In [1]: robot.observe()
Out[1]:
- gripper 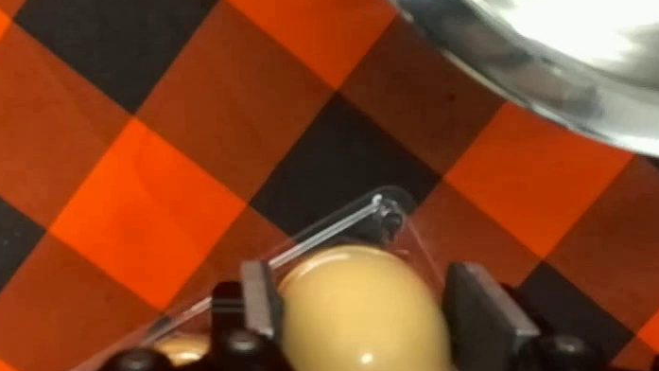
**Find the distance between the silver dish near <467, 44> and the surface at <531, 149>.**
Close to 10 centimetres.

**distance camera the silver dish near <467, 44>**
Approximately 12 centimetres.

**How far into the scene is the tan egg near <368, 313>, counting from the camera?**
15 centimetres from the camera.

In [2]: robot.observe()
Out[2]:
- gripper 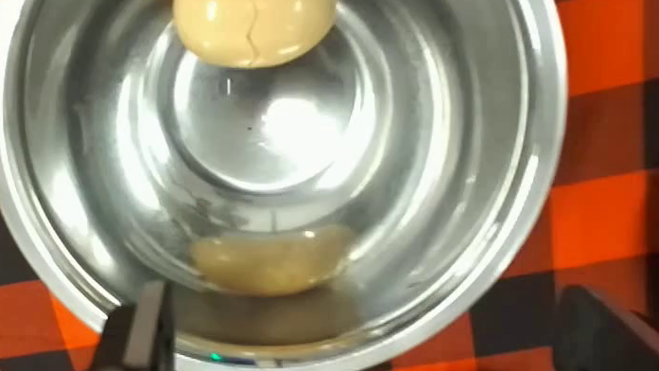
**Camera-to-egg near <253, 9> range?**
The egg near <253, 9> sits about 26 centimetres away.

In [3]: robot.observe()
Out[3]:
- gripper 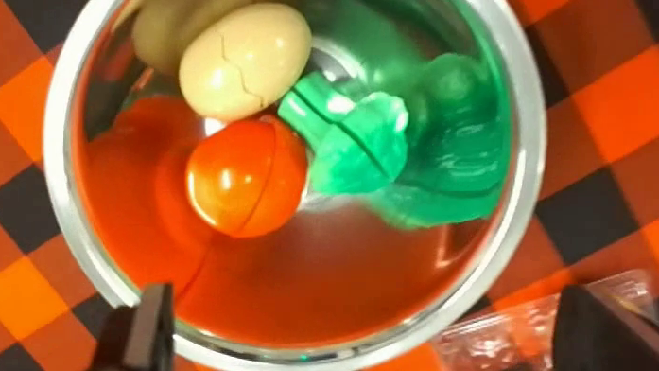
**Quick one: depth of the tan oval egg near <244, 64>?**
The depth is 30 centimetres.

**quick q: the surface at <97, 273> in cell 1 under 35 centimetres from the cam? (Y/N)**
Y.

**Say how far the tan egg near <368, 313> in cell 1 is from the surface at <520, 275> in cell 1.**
Around 8 centimetres.

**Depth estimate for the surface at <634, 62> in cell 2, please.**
That's 32 centimetres.

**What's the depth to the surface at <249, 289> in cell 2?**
29 centimetres, roughly.

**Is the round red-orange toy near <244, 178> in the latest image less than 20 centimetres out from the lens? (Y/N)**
N.

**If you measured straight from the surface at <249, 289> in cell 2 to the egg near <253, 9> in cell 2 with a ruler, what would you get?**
Best guess: 11 centimetres.

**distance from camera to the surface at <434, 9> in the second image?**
Roughly 27 centimetres.

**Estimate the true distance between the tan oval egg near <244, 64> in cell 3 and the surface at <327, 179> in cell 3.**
6 centimetres

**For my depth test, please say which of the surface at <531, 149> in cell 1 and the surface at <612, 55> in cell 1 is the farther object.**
The more distant is the surface at <531, 149> in cell 1.

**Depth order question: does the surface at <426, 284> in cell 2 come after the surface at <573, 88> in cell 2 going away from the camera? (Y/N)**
N.

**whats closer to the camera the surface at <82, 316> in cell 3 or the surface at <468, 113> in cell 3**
I'd say the surface at <468, 113> in cell 3.

